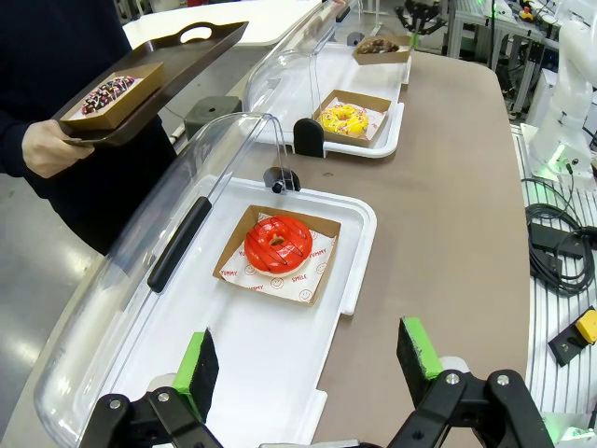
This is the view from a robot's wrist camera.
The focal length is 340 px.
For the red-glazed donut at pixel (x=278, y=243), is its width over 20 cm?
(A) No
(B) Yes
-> (A) No
